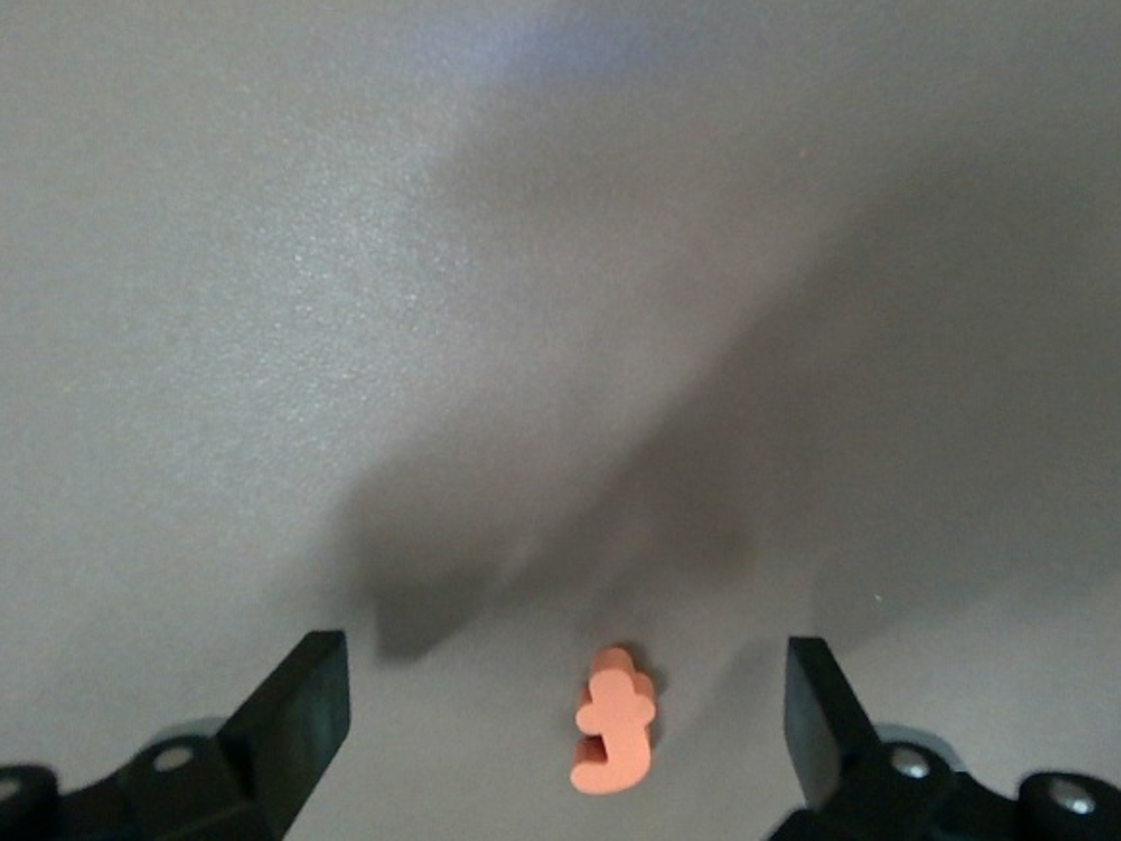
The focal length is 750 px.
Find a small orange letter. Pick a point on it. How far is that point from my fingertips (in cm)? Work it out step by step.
Where the fingertips would meet: at (573, 652), depth ≈ 16.4 cm
Small orange letter: at (614, 714), depth ≈ 15.3 cm
Forward = object depth - fingertip depth = 15.3 - 16.4 = -1.1 cm
Right of the fingertips ≈ 0.9 cm
Down from the fingertips ≈ 0.9 cm
Distance = sqrt(forward^2 + right^2 + down^2) = sqrt((-1.1)^2 + 0.9^2 + 0.9^2) = 1.7 cm
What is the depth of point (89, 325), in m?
0.146
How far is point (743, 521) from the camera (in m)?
0.155
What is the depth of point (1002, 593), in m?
0.159
